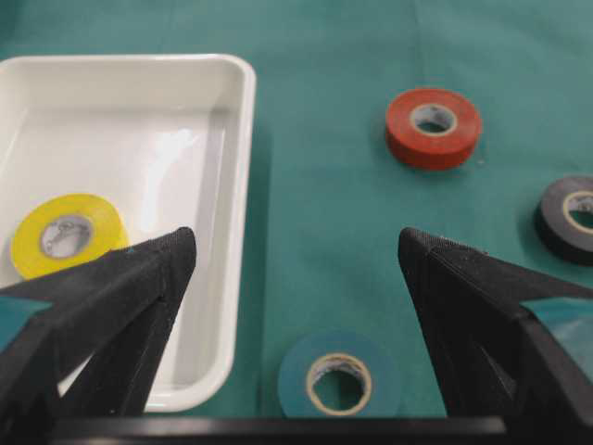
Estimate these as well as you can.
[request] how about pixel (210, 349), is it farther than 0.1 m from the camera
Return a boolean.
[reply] true
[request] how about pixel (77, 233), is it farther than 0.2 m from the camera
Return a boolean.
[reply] true
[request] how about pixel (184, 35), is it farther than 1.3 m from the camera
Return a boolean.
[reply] false
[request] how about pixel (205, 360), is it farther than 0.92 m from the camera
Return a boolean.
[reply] false
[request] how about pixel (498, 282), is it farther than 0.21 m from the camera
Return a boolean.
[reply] false
